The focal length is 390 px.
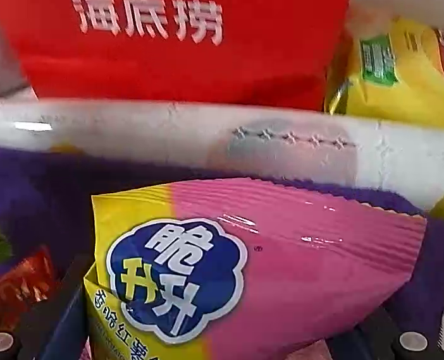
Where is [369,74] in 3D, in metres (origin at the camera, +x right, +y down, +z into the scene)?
(0.100, -0.070, 0.242)

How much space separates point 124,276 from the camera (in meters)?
0.09

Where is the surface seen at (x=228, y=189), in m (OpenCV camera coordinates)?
(0.002, 0.003, 0.107)

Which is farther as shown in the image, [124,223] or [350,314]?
[124,223]

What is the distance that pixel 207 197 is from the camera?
0.348 feet

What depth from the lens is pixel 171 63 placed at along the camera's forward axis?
0.23 meters

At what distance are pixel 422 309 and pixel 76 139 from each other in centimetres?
21.6

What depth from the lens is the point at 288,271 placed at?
0.08 metres

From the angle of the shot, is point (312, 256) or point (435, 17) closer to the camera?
point (312, 256)

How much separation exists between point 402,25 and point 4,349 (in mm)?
318

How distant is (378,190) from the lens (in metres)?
0.21

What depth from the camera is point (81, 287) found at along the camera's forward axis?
9.4 cm

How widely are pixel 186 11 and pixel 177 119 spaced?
0.06m

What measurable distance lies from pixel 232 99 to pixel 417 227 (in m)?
0.18

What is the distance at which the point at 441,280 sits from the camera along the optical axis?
0.609 feet

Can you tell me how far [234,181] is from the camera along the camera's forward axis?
0.11 m

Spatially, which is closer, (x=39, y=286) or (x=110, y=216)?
(x=110, y=216)
